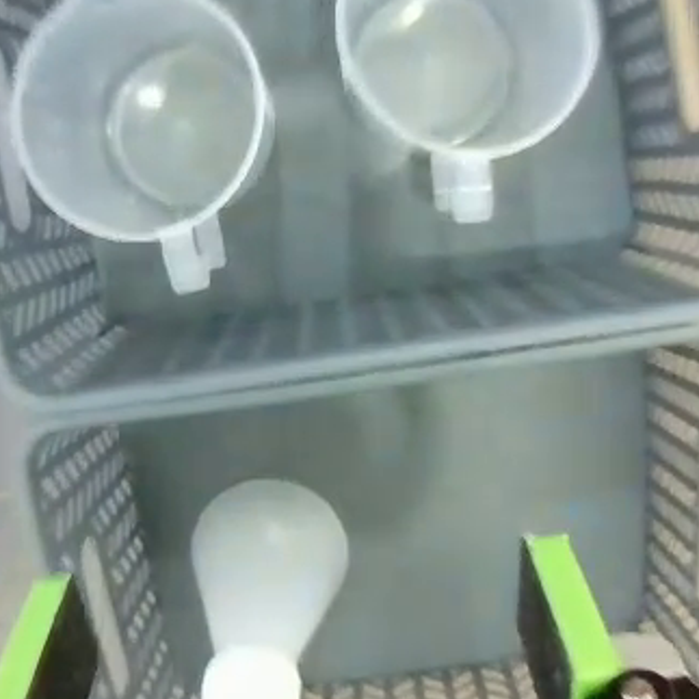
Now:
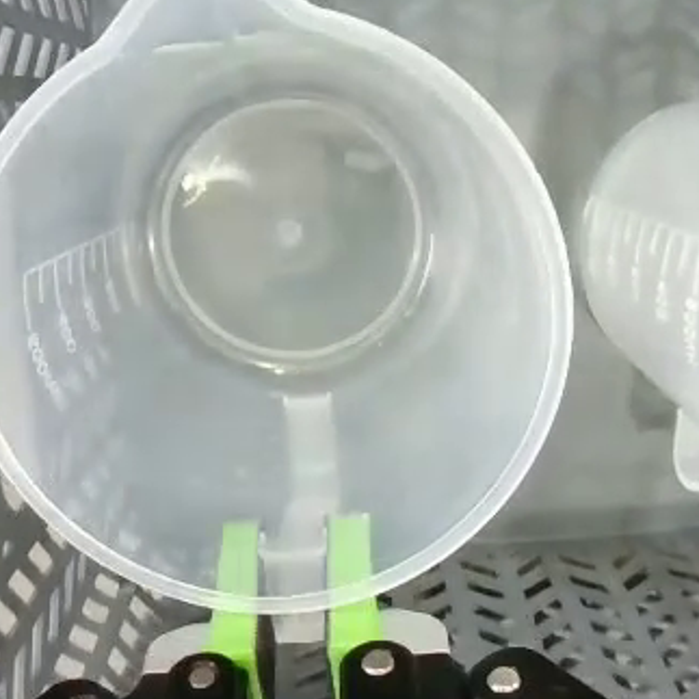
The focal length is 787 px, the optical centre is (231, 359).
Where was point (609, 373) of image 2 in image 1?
[394, 161]
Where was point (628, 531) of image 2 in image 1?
[444, 276]
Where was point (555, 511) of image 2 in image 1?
[382, 264]
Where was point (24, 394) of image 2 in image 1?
[12, 124]
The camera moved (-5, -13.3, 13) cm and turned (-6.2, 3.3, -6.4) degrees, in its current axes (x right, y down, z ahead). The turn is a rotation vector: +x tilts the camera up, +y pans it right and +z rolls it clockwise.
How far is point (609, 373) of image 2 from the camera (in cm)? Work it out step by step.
Match in image 1: (394, 161)
Lens distortion: too large to triangulate
Depth ≈ 23.3 cm
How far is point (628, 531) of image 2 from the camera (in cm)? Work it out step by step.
Match in image 1: (444, 276)
Lens distortion: too large to triangulate
Depth ≈ 25.0 cm
